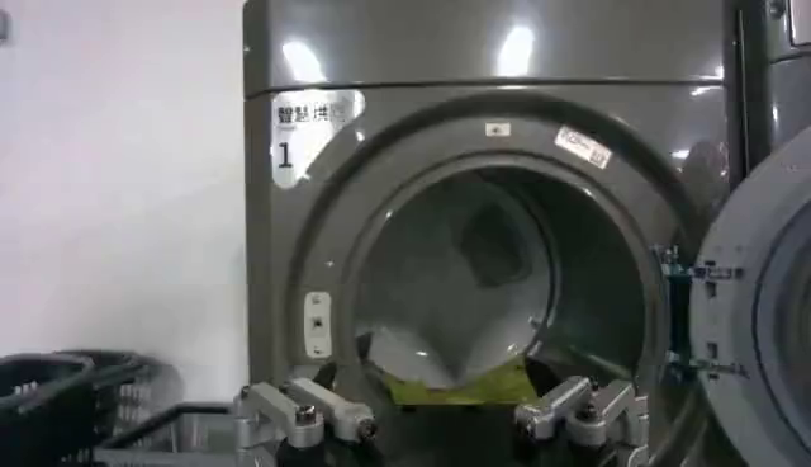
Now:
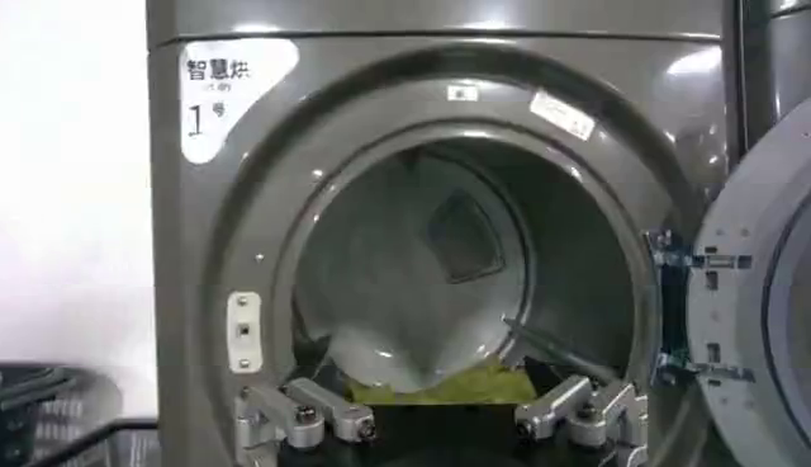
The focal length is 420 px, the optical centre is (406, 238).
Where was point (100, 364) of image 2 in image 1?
[170, 354]
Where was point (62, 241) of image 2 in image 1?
[136, 244]
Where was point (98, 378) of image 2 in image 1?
[164, 366]
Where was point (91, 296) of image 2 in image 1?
[160, 293]
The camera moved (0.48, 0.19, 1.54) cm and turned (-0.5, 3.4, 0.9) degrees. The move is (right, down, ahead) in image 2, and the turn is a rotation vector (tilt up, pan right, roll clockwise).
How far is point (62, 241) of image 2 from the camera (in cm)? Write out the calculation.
Same point in image 1: (136, 244)
Lens distortion: small
Without the rotation = (136, 244) rotated by (0.5, -3.4, -0.9) degrees = (99, 245)
Parallax in x = 99 - 62 = 37 px
Pixels from centre = 99 - 406 = -307 px
Depth = (focal length * move right - pixels from centre * move ahead) / parallax = (420 * 0.48 - (-307) * 1.54) / 37 = (201.6 - (-472.78)) / 37 = 674.38 / 37 = 18.2 cm
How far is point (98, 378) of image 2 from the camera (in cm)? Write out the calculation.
Same point in image 1: (164, 366)
Lens distortion: small
Without the rotation = (164, 366) rotated by (0.5, -3.4, -0.9) degrees = (132, 371)
Parallax in x = 132 - 98 = 34 px
Pixels from centre = 132 - 406 = -274 px
Depth = (focal length * move right - pixels from centre * move ahead) / parallax = (420 * 0.48 - (-274) * 1.54) / 34 = (201.6 - (-421.96)) / 34 = 623.56 / 34 = 18.3 cm
